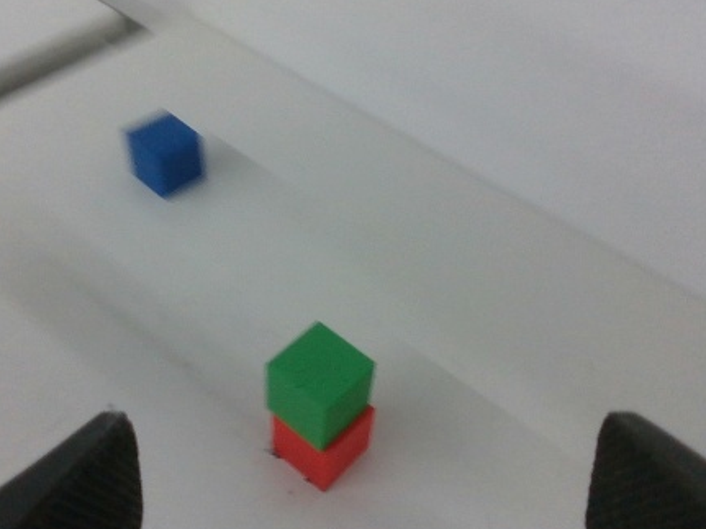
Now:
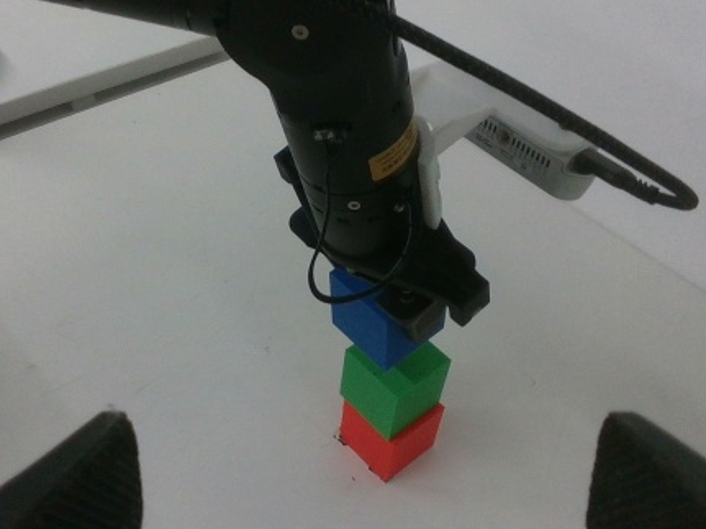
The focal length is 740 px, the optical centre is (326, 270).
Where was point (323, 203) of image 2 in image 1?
moved
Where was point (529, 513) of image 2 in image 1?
[471, 502]
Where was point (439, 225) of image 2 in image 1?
moved
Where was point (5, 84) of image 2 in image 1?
out of view
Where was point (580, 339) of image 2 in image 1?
[504, 315]
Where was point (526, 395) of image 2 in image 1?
[456, 379]
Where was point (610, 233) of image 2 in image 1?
[522, 201]
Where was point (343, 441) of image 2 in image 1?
[276, 454]
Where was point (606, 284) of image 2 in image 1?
[524, 254]
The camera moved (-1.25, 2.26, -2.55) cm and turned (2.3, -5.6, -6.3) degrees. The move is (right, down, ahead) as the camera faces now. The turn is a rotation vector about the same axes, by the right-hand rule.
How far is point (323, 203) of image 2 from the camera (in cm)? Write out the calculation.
Match in image 1: it moved, so can't triangulate
Depth ≈ 32.3 cm
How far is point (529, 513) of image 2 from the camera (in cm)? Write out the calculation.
Match in image 1: (471, 502)
Lens distortion: small
With the camera's turn undone = (471, 502) rotated by (-2.3, 5.6, 6.3) degrees = (521, 560)
Shift in y = 560 − 513 = 47 px
Pixels from centre = 560 − 270 = 290 px
Depth = (focal length × move down − pixels from centre × move ahead) ÷ shift = (740 × 2.26 − 290 × (-2.55)) ÷ 47 = (1672.4 − (-739.5)) ÷ 47 = 2411.9 ÷ 47 = 51.3 cm
